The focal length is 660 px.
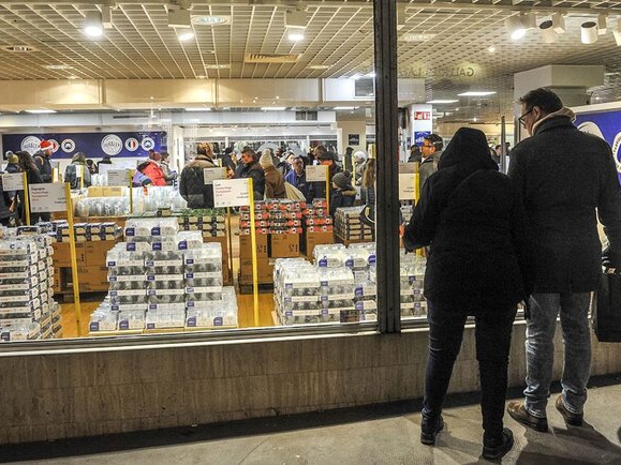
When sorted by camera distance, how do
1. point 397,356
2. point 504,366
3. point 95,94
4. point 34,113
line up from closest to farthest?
point 504,366 < point 397,356 < point 95,94 < point 34,113

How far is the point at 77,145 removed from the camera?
17907 millimetres

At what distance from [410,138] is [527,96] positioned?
894cm

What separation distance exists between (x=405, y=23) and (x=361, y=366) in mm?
3563

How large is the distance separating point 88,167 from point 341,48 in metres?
7.43

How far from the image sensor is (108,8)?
5344mm

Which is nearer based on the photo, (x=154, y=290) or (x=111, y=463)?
(x=111, y=463)

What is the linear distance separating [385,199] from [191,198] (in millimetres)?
4528

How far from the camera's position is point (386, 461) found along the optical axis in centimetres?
314

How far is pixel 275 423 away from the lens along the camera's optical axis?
357 centimetres

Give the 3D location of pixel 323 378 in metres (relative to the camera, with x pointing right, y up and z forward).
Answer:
(0.07, -0.82, 3.68)

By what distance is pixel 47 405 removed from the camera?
3.41 metres

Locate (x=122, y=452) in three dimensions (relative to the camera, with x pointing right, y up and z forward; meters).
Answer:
(-0.94, -1.10, 3.29)

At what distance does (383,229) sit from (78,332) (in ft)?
10.4

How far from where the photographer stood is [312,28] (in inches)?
255

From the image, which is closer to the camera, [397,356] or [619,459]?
[619,459]

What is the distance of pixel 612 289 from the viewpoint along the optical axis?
3365 mm

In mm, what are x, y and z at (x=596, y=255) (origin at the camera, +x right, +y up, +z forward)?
(1389, -112, 3211)

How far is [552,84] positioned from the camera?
9.11 meters

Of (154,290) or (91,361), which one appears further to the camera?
(154,290)

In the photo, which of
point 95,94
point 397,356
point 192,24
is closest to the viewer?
point 397,356

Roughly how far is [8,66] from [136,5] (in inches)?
157

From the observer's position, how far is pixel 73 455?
3.26 meters
